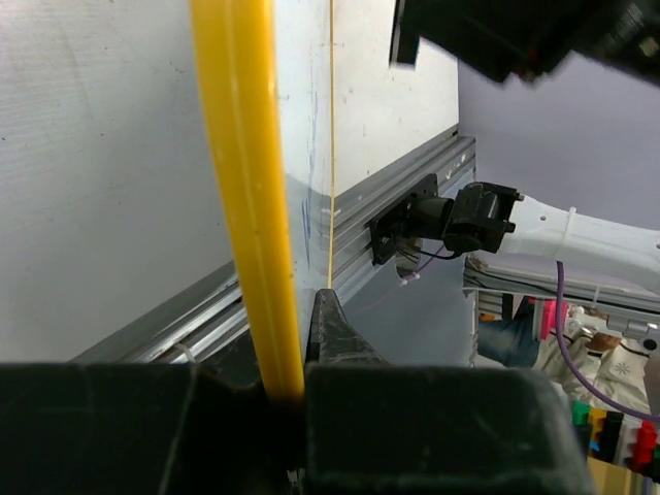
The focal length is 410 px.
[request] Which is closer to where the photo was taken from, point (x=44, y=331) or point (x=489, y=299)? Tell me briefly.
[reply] Going with point (x=44, y=331).
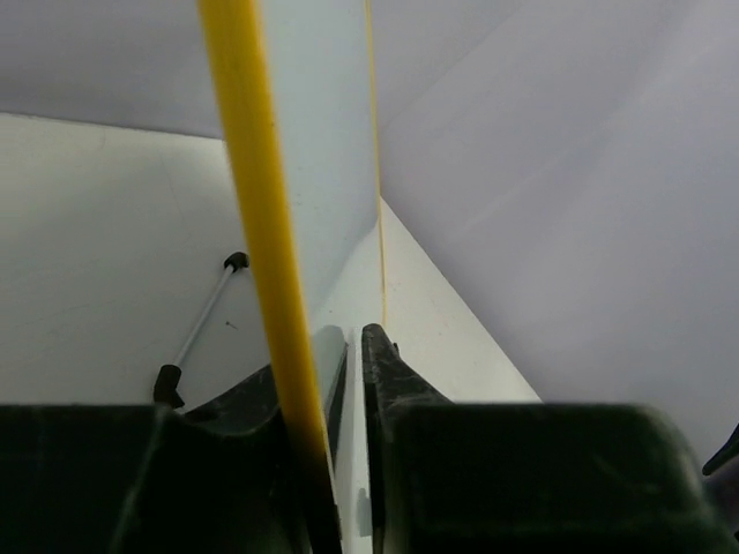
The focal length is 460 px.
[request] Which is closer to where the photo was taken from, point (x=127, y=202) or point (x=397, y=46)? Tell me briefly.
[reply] Going with point (x=127, y=202).
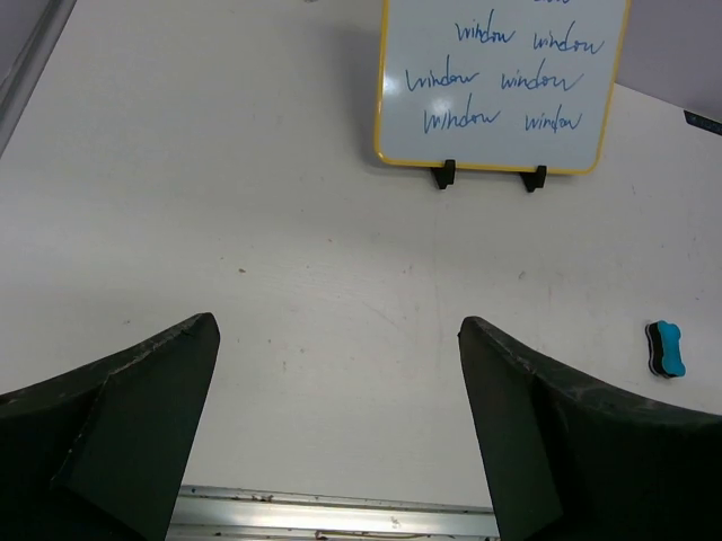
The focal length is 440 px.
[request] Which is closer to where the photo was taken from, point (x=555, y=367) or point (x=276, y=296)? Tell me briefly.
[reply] Going with point (x=555, y=367).
